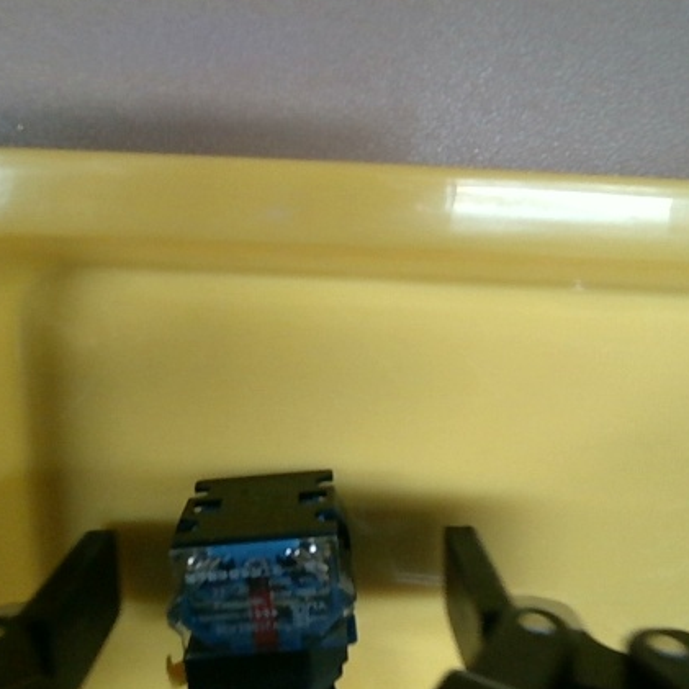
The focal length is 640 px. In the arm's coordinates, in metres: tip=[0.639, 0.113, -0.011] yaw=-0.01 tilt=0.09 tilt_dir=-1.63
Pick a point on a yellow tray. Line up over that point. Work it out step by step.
Yellow tray: pixel (586, 369)
Spot straight below the gripper: (281, 549)
Offset right in the image ≈ 0.071 m
Offset up in the image ≈ 0.051 m
Image right, in the arm's axes = (cos(yaw), sin(yaw)) = (cos(-0.01), sin(-0.01)) = (1.000, -0.010)
Image up, in the arm's axes = (-sin(yaw), cos(yaw)) = (0.010, 1.000)
Move = offset right × image right + offset up × image up = 0.071 × (1.000, -0.010) + 0.051 × (0.010, 1.000) = (0.072, 0.050) m
Goal = tip + move = (0.639, 0.113) + (0.072, 0.050) = (0.711, 0.163) m
Distance to move = √(0.072² + 0.050²) = 0.088 m
Lined up already (within 0.02 m)? 0.088 ≥ 0.02, so no
